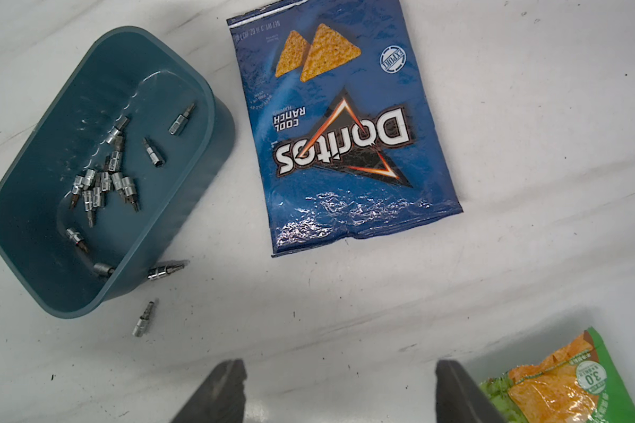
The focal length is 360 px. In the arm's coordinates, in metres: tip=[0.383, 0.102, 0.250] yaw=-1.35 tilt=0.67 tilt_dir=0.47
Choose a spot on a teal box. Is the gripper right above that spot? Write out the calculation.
Teal box: pixel (196, 190)
Spot straight below the gripper: (393, 288)
Offset right in the image ≈ -0.186 m
Offset up in the image ≈ 0.083 m
Image right, in the arm's axes = (cos(yaw), sin(yaw)) = (cos(-1.35), sin(-1.35)) = (0.219, -0.976)
Image up, in the arm's axes = (-sin(yaw), cos(yaw)) = (0.976, 0.219)
Move = offset right · image right + offset up · image up = -0.186 · (0.219, -0.976) + 0.083 · (0.976, 0.219) = (0.040, 0.200) m
Target = tip + move = (0.383, 0.102) + (0.040, 0.200) = (0.423, 0.302) m
Distance to move = √(0.040² + 0.200²) = 0.204 m
Lined up (within 0.02 m)? 0.204 ≥ 0.02, so no
